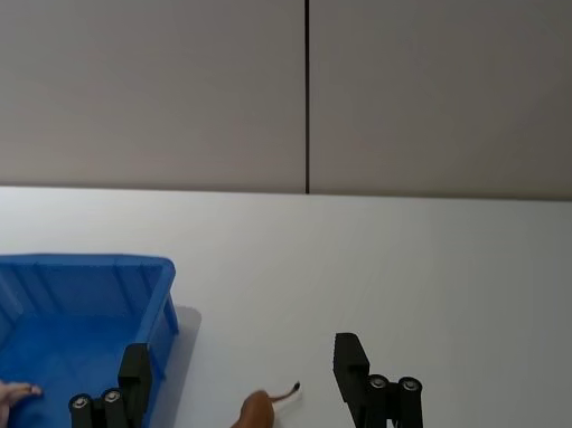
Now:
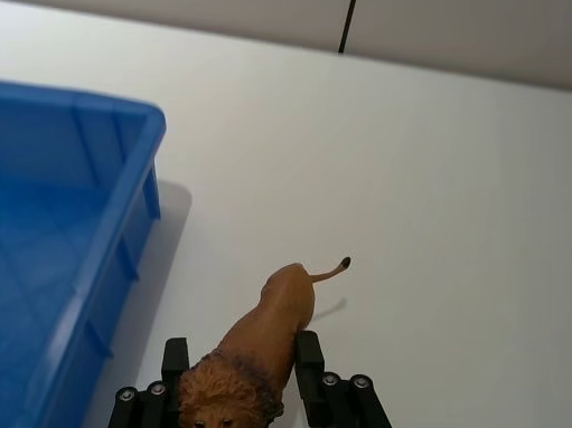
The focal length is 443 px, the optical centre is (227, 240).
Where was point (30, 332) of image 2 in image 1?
hidden
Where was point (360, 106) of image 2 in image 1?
[323, 232]
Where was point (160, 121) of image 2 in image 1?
[171, 268]
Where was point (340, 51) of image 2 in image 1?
[307, 192]
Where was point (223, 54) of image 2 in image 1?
[219, 206]
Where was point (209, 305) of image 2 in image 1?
[217, 393]
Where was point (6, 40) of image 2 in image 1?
[63, 216]
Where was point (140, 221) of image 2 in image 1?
[164, 337]
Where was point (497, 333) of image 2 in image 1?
[432, 391]
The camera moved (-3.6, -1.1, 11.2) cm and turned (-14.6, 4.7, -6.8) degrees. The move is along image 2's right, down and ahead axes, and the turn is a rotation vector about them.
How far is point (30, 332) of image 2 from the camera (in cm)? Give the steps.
Match in image 1: hidden, so can't triangulate
Estimated depth ≈ 23.6 cm
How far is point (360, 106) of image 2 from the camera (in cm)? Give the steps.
Match in image 1: (323, 232)
Lens distortion: small
Without the rotation = (323, 232) rotated by (14.6, -4.7, 6.8) degrees = (295, 127)
Shift in x = 295 - 360 = -65 px
Pixels from centre = 295 - 227 = 68 px
Depth = (focal length * move right - pixels from centre * move ahead) / shift = (443 * (-3.6) - 68 * 11.2) / (-65) = (-1594.8 - 761.6) / (-65) = -2356.4 / (-65) = 36.3 cm
